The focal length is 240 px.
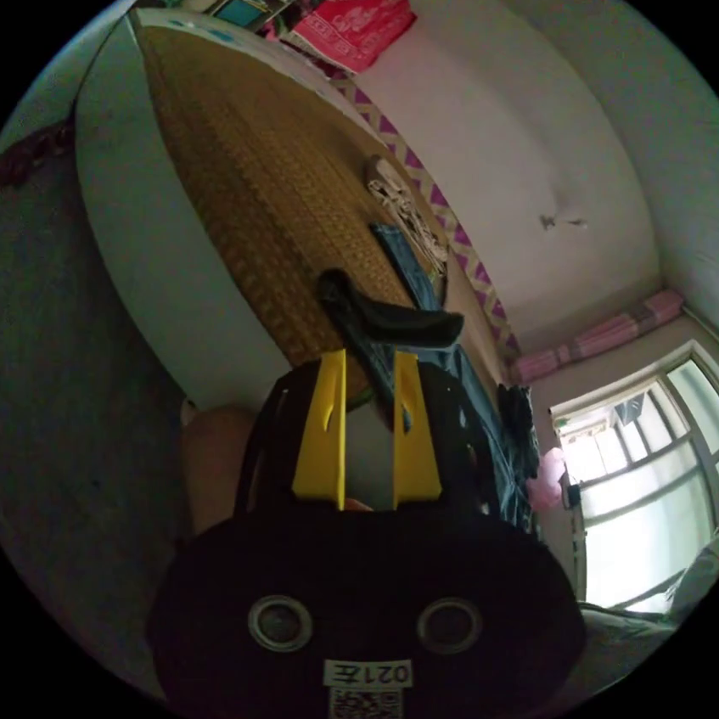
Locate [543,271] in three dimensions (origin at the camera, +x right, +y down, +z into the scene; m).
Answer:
(2.144, -1.024, 2.171)

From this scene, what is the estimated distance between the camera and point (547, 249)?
201.6 centimetres

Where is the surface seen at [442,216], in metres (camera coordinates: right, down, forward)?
(0.897, -1.572, 2.247)

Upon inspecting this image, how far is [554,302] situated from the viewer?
2.31 m

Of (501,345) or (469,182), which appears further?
(501,345)

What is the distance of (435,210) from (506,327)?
5.603ft

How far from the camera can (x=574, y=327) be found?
2346 mm

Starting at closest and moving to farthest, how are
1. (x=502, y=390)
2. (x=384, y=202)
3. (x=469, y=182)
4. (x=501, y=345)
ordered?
(x=384, y=202), (x=502, y=390), (x=469, y=182), (x=501, y=345)

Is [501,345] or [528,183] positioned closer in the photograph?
[528,183]

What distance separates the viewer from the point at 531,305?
2458 millimetres

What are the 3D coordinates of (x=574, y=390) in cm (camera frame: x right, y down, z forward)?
(241.9, 38.2, 202.9)

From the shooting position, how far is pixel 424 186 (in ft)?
6.92

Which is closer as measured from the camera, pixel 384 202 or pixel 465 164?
pixel 384 202

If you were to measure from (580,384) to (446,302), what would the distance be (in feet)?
7.76

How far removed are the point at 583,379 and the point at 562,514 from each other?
61.08 inches

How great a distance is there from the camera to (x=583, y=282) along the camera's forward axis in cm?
200.3

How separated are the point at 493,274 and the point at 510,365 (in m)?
1.22

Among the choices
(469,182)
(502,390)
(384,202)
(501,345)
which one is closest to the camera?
(384,202)

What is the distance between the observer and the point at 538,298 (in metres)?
2.38

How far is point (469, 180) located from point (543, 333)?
83.40 inches

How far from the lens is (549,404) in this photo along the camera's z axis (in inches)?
85.67

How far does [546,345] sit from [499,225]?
1.74 meters

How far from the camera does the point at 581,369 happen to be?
208.1 cm
